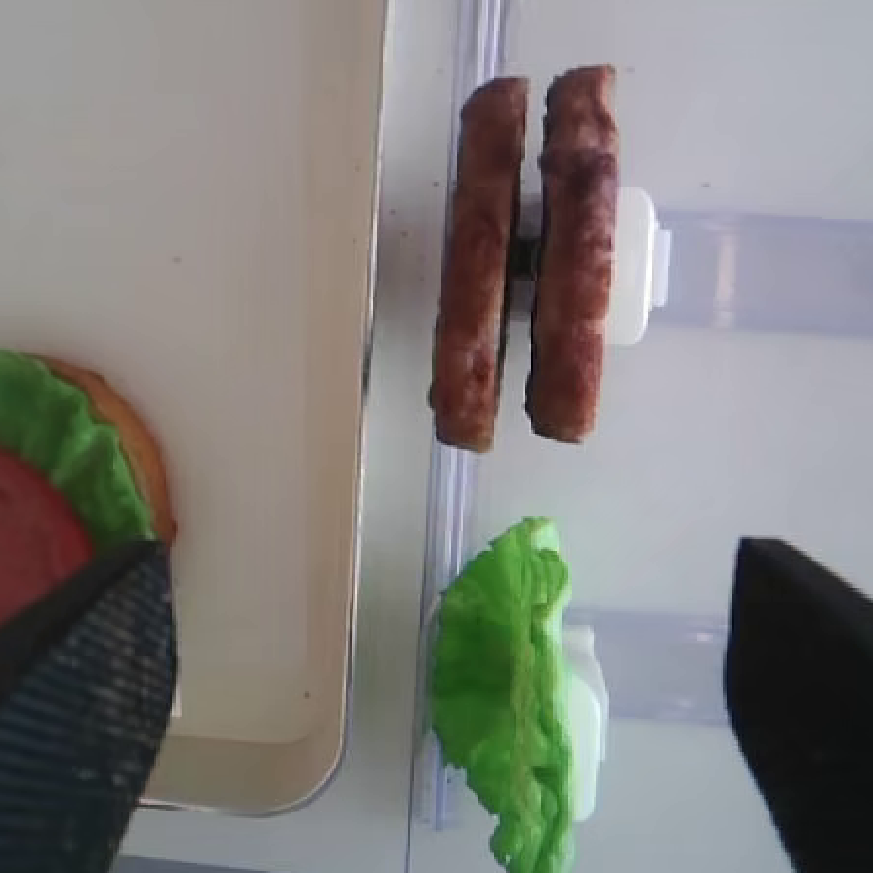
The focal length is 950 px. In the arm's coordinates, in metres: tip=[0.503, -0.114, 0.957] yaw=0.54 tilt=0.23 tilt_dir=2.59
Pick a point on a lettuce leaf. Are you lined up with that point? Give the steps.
Lettuce leaf: pixel (497, 676)
Going straight down, the gripper lands at: (491, 443)
Error right in the image ≈ 0.000 m
Error up in the image ≈ -0.086 m
Image right, in the arm's axes = (cos(yaw), sin(yaw)) = (cos(0.54), sin(0.54)) = (0.858, 0.514)
Image up, in the arm's axes = (-sin(yaw), cos(yaw)) = (-0.514, 0.858)
Move = error right · image right + error up · image up = 0.000 · (0.858, 0.514) + (-0.086) · (-0.514, 0.858) = (0.044, -0.074) m
Target = tip + move = (0.503, -0.114) + (0.044, -0.074) = (0.547, -0.188) m
Length of the move = √(0.044² + (-0.074)²) = 0.086 m
Lined up (within 0.02 m)? 0.086 ≥ 0.02, so no
